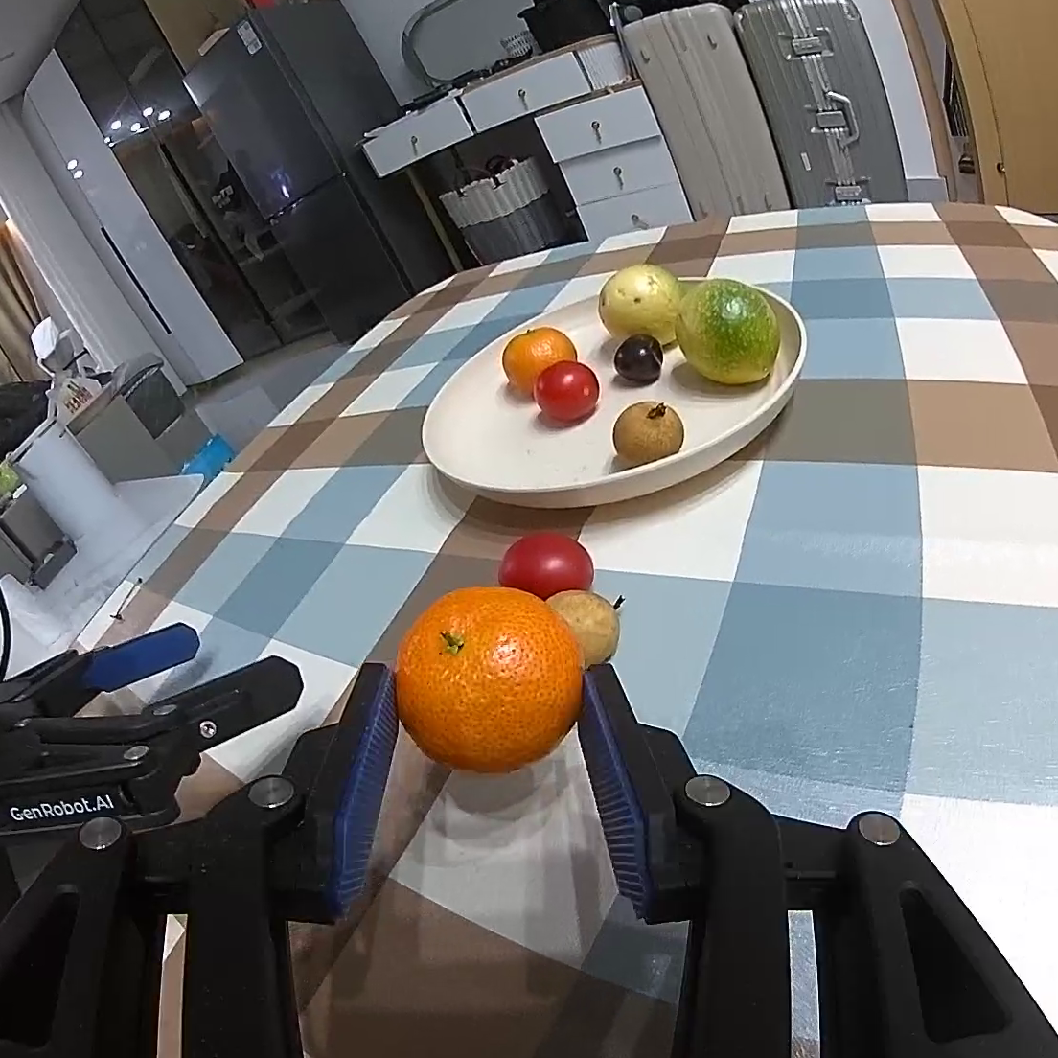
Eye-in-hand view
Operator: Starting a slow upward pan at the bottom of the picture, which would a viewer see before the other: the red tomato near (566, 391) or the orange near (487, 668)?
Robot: the orange
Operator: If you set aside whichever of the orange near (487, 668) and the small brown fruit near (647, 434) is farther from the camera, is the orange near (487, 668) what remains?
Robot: yes
